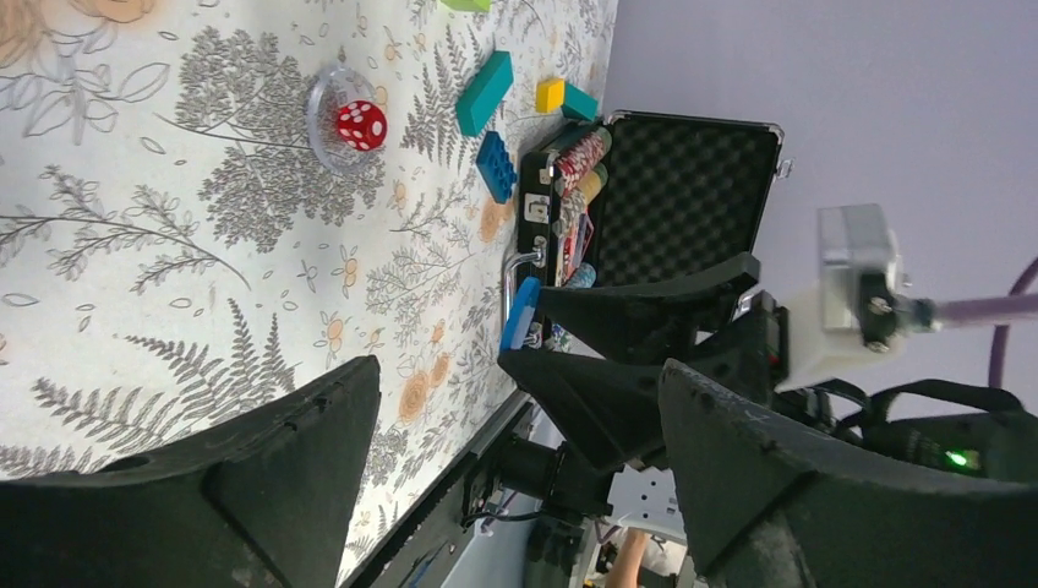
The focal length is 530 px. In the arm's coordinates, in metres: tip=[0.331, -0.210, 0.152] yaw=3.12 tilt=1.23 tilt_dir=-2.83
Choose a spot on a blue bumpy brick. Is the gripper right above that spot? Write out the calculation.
Blue bumpy brick: at (495, 165)
Spot straight below the gripper: (157, 278)
Error right in the image ≈ 0.277 m
Error up in the image ≈ -0.038 m (as if seen from straight overhead; perspective puts the point's pixel above the landing spot)
Image right, in the arm's axes = (cos(yaw), sin(yaw)) = (cos(3.12), sin(3.12)) = (-1.000, 0.022)
Image up, in the arm's axes = (-sin(yaw), cos(yaw)) = (-0.022, -1.000)
Move = error right · image right + error up · image up = 0.277 · (-1.000, 0.022) + (-0.038) · (-0.022, -1.000) = (-0.276, 0.044) m
Goal = tip + move = (0.331, -0.210) + (-0.276, 0.044) = (0.055, -0.166) m
Length of the move = √((-0.276)² + 0.044²) = 0.279 m
Lined up (within 0.02 m)? 0.279 ≥ 0.02, so no
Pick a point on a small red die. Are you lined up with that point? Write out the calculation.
Small red die: at (361, 119)
Spot straight below the gripper: (157, 278)
Error right in the image ≈ 0.104 m
Error up in the image ≈ 0.036 m
Image right, in the arm's axes = (cos(yaw), sin(yaw)) = (cos(3.12), sin(3.12)) = (-1.000, 0.022)
Image up, in the arm's axes = (-sin(yaw), cos(yaw)) = (-0.022, -1.000)
Move = error right · image right + error up · image up = 0.104 · (-1.000, 0.022) + 0.036 · (-0.022, -1.000) = (-0.105, -0.034) m
Goal = tip + move = (0.331, -0.210) + (-0.105, -0.034) = (0.226, -0.244) m
Length of the move = √((-0.105)² + (-0.034)²) = 0.110 m
Lined up (within 0.02 m)? 0.110 ≥ 0.02, so no
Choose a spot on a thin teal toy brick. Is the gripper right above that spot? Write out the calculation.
Thin teal toy brick: at (485, 92)
Spot straight below the gripper: (157, 278)
Error right in the image ≈ 0.258 m
Error up in the image ≈ 0.022 m
Image right, in the arm's axes = (cos(yaw), sin(yaw)) = (cos(3.12), sin(3.12)) = (-1.000, 0.022)
Image up, in the arm's axes = (-sin(yaw), cos(yaw)) = (-0.022, -1.000)
Move = error right · image right + error up · image up = 0.258 · (-1.000, 0.022) + 0.022 · (-0.022, -1.000) = (-0.258, -0.016) m
Goal = tip + move = (0.331, -0.210) + (-0.258, -0.016) = (0.073, -0.226) m
Length of the move = √((-0.258)² + (-0.016)²) = 0.258 m
Lined up (within 0.02 m)? 0.258 ≥ 0.02, so no
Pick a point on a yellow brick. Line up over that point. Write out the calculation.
Yellow brick: at (552, 86)
Spot straight below the gripper: (157, 278)
Error right in the image ≈ 0.414 m
Error up in the image ≈ 0.001 m
Image right, in the arm's axes = (cos(yaw), sin(yaw)) = (cos(3.12), sin(3.12)) = (-1.000, 0.022)
Image up, in the arm's axes = (-sin(yaw), cos(yaw)) = (-0.022, -1.000)
Move = error right · image right + error up · image up = 0.414 · (-1.000, 0.022) + 0.001 · (-0.022, -1.000) = (-0.414, 0.008) m
Goal = tip + move = (0.331, -0.210) + (-0.414, 0.008) = (-0.083, -0.202) m
Length of the move = √((-0.414)² + 0.008²) = 0.414 m
Lined up to begin with (within 0.02 m)? 0.414 ≥ 0.02, so no
